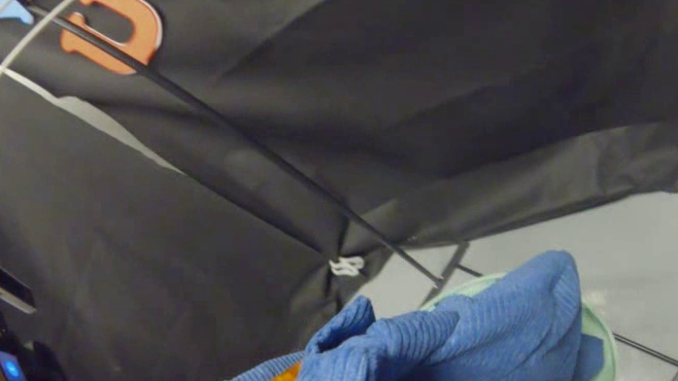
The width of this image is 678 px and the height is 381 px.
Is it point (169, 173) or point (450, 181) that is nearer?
point (169, 173)

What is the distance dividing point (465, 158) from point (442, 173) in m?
0.075

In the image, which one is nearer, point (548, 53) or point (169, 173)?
point (548, 53)

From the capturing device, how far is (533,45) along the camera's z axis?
47.3cm

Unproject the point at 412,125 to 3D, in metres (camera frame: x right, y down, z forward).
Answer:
(0.151, -0.155, 0.655)

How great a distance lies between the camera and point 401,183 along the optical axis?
0.800 metres

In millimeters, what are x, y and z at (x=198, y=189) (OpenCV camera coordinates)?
(-314, -8, 692)

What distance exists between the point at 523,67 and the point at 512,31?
87 mm

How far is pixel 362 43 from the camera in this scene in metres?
0.521

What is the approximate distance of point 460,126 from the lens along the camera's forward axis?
25.59 inches

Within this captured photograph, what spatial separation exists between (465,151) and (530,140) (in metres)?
0.157

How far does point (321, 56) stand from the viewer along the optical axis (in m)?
0.536

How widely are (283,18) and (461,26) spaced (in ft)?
0.978

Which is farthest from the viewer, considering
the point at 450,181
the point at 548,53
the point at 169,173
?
the point at 450,181

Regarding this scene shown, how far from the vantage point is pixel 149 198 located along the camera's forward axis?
67.5 centimetres

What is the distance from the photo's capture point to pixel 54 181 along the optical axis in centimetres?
56.7

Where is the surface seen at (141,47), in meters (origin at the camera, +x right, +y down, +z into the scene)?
(-0.346, -0.312, 0.471)

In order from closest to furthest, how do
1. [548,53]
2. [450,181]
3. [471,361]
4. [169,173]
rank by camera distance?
[471,361], [548,53], [169,173], [450,181]

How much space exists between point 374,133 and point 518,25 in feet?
1.275

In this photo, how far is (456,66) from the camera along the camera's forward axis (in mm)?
542

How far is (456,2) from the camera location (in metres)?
0.444

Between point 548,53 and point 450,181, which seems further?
point 450,181

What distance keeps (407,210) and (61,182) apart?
871mm
